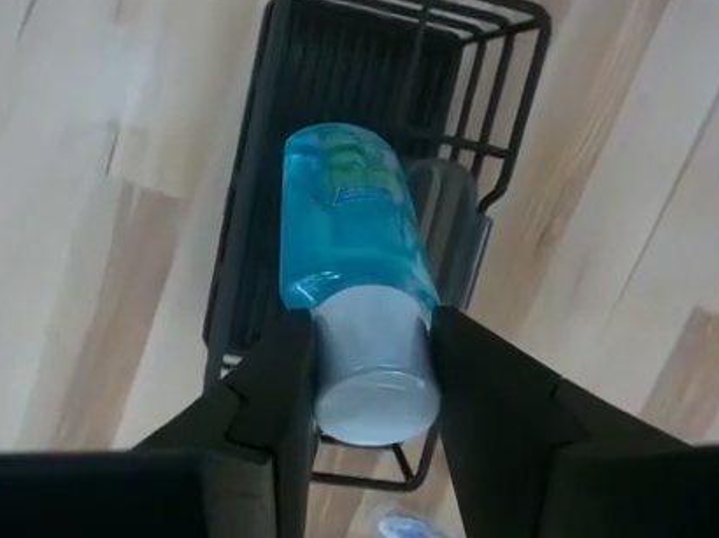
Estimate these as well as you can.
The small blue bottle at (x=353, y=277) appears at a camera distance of 11.0 cm.
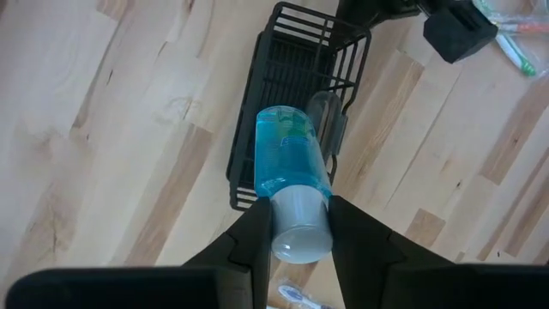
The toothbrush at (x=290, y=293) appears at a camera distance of 33.4 cm.
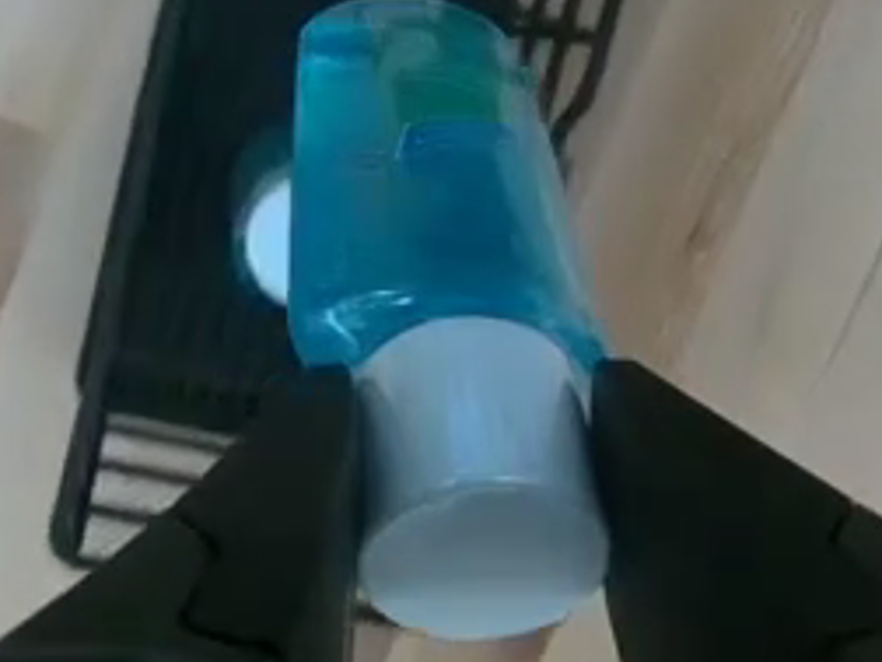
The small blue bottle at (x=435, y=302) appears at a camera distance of 11.1 cm.
